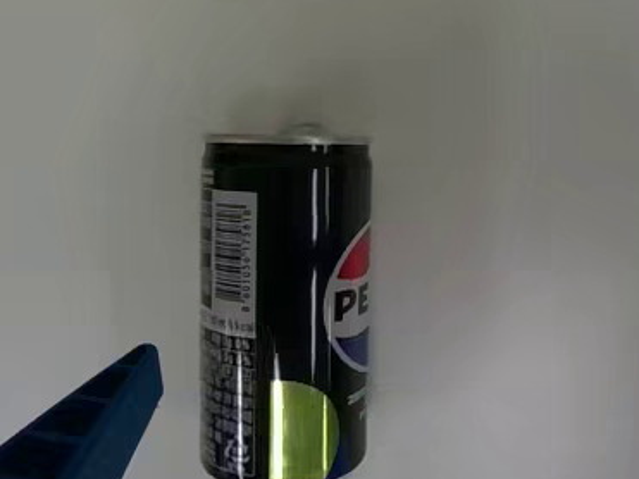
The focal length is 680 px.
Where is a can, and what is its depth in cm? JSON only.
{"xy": [285, 312], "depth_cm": 18.9}
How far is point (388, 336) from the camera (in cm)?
23.8
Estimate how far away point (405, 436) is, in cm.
23.9
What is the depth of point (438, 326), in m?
0.236
